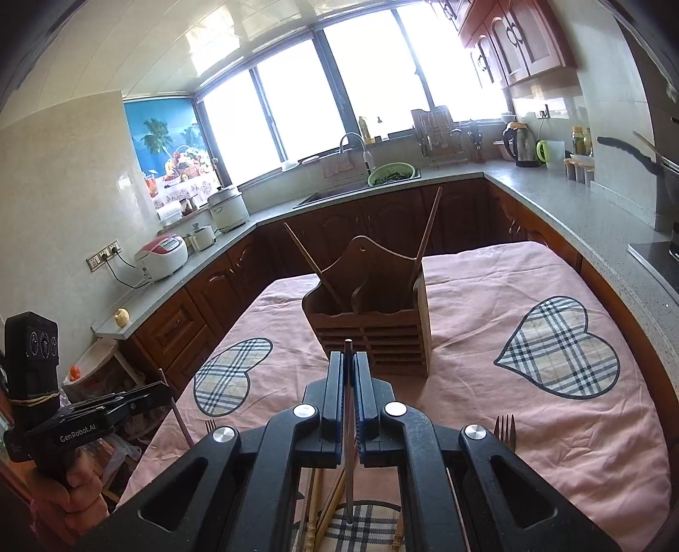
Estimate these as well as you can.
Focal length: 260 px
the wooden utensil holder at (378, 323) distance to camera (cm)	30
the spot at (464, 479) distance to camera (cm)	5
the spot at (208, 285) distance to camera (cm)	120
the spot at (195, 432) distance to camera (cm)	34
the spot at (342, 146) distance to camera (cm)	169
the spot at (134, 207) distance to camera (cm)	121
